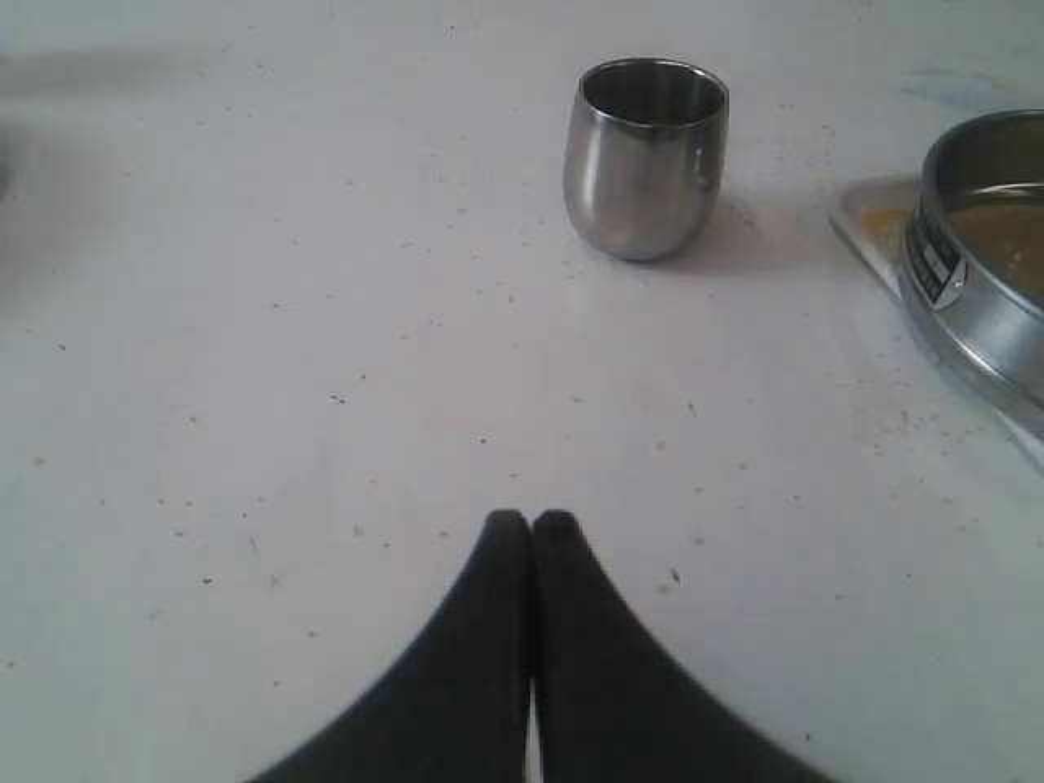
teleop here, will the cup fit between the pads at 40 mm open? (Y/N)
N
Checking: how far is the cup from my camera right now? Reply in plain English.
Approximately 361 mm.
